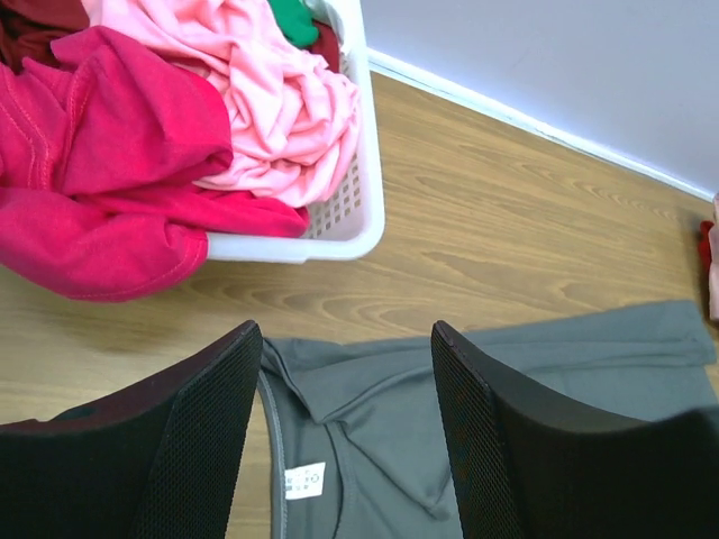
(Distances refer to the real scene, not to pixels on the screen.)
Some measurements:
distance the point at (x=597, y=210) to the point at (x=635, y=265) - 9.1 cm.
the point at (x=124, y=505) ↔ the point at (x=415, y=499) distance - 34.4 cm.
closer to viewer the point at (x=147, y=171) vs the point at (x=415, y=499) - The point at (x=147, y=171).
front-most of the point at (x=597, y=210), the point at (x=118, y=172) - The point at (x=118, y=172).
